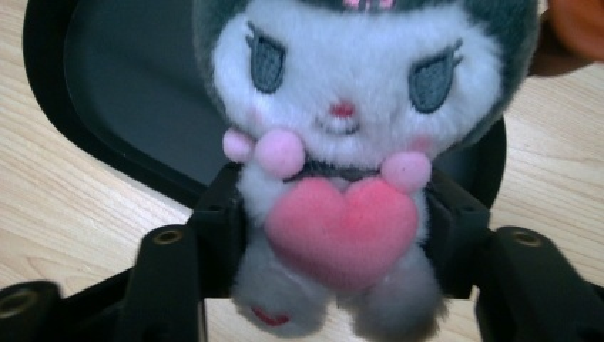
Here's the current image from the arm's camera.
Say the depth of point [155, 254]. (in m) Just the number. 0.063
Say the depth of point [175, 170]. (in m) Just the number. 0.209
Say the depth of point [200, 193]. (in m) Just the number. 0.206
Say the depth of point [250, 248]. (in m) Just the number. 0.080
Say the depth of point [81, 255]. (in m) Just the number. 0.213
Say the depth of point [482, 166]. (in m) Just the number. 0.189
